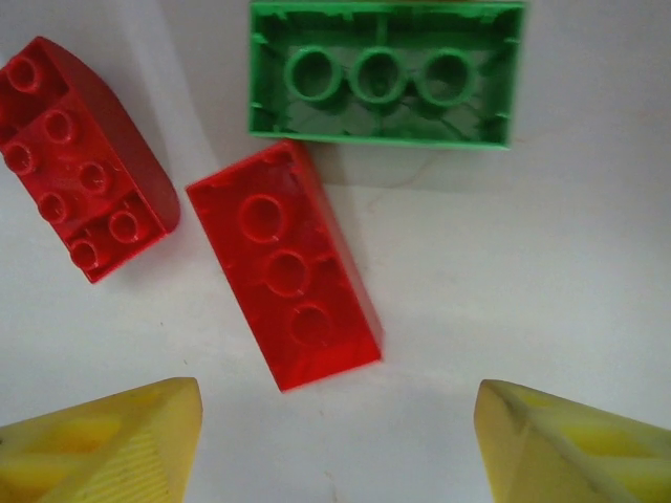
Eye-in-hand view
To place the green lego at (386, 75) at the studded red lego at (85, 157), which direction across the image would it travel, left or right?
=> left
Assuming the green lego at (386, 75) stays put, should the studded red lego at (85, 157) be carried down or up in the picture to reach it?
=> up
